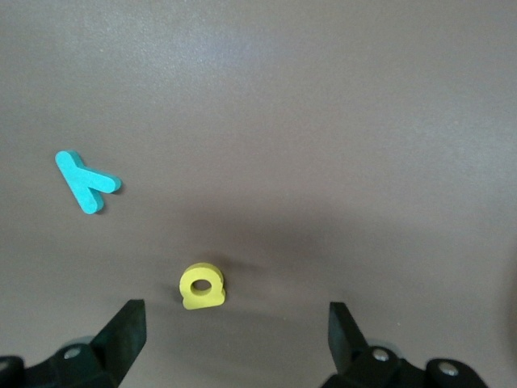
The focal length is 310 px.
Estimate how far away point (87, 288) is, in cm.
18.2
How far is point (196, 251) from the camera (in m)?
0.183
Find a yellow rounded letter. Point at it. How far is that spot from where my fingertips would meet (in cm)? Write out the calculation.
Where the fingertips would meet: pixel (239, 309), depth ≈ 16.4 cm
Yellow rounded letter: pixel (203, 288), depth ≈ 18.6 cm
Ahead = object depth - fingertip depth = 18.6 - 16.4 = 2.2 cm
Right of the fingertips ≈ -2.3 cm
Down from the fingertips ≈ -0.4 cm
Distance = √(ahead² + right² + down²) = √(2.2² + (-2.3)² + (-0.4)²) = 3.2 cm
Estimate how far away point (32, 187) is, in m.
0.169
